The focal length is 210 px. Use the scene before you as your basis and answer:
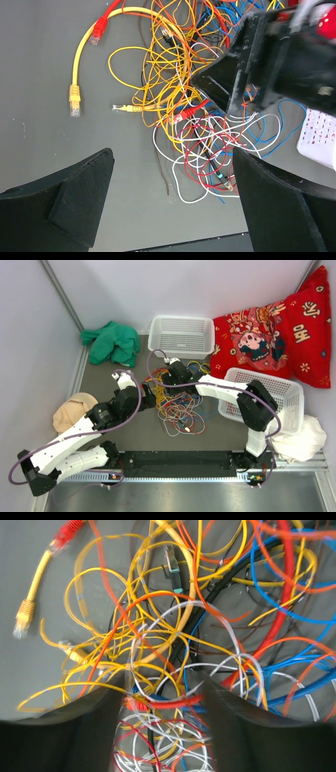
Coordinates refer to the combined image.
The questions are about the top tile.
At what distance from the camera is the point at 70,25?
0.288 meters

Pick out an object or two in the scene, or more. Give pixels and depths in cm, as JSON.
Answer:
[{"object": "thicker yellow lead", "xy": [77, 57], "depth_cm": 28.6}, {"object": "red plug", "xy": [100, 27], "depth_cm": 28.4}]

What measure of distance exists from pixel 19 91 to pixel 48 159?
9.7 centimetres

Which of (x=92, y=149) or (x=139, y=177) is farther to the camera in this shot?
(x=139, y=177)

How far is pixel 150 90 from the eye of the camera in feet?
1.072

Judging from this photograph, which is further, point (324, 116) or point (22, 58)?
point (324, 116)

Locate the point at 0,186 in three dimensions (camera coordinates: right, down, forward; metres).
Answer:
(-0.216, 0.076, 0.258)

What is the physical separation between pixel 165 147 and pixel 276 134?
0.243 metres

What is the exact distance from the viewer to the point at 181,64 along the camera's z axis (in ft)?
1.113

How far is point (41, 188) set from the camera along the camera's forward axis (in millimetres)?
77

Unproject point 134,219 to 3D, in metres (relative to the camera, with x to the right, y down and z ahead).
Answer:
(-0.056, 0.144, 0.316)

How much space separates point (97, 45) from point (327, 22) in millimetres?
426

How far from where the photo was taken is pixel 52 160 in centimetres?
27.8

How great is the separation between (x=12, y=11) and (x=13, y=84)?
95 mm

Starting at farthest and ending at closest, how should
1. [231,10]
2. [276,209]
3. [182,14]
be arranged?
1. [231,10]
2. [182,14]
3. [276,209]

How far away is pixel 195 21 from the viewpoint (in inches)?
13.90

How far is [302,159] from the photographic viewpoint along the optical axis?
1.459 ft

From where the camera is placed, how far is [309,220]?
64mm
